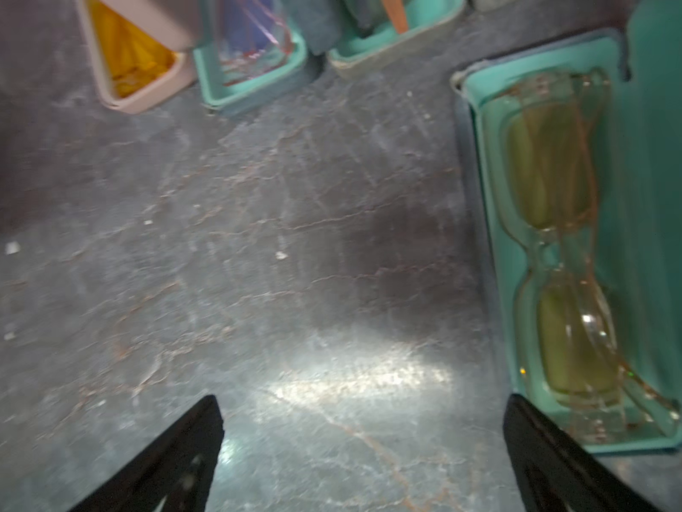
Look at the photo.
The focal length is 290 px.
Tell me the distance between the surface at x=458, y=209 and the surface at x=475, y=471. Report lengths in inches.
5.0

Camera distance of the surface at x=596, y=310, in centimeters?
12.1

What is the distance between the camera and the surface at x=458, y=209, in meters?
0.142

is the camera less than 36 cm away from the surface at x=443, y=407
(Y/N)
Y

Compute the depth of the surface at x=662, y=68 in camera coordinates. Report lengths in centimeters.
9.4

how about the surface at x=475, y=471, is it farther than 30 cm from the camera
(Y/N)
N

